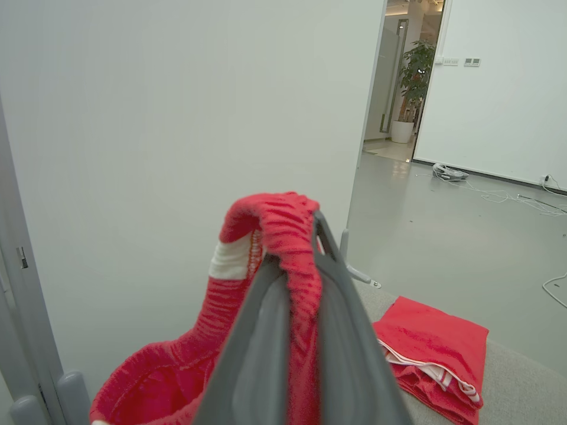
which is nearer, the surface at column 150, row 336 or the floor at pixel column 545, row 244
The surface at column 150, row 336

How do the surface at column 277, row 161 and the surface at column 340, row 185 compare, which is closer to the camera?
The surface at column 277, row 161

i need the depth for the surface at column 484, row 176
3.23 m

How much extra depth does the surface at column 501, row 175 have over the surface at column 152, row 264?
2.50 m

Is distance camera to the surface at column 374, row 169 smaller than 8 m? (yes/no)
Yes

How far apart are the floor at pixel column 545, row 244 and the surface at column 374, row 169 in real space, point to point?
1.80 m

